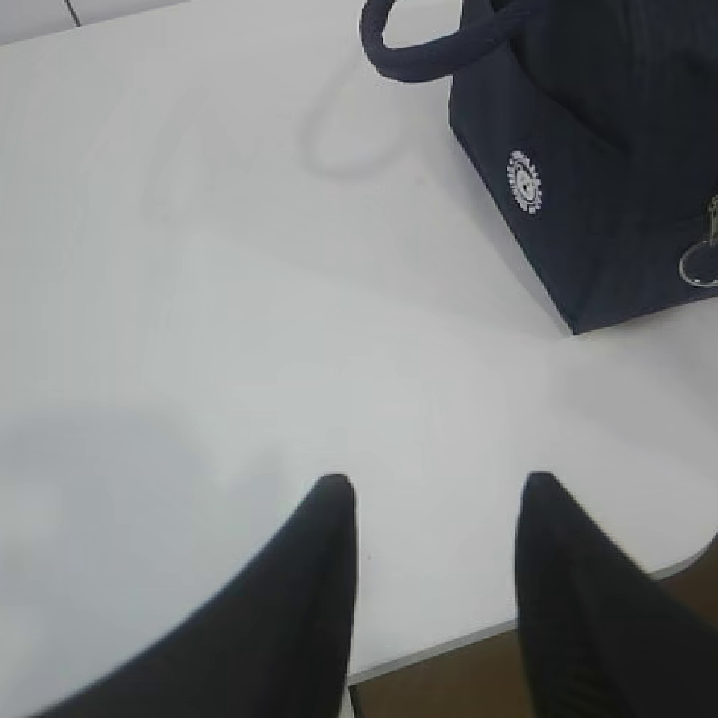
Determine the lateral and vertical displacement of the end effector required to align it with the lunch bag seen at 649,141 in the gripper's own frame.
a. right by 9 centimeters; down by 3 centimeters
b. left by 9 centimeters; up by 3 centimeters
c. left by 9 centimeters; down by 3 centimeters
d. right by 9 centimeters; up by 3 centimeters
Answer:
d. right by 9 centimeters; up by 3 centimeters
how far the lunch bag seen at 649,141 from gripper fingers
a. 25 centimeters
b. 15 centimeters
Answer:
a. 25 centimeters
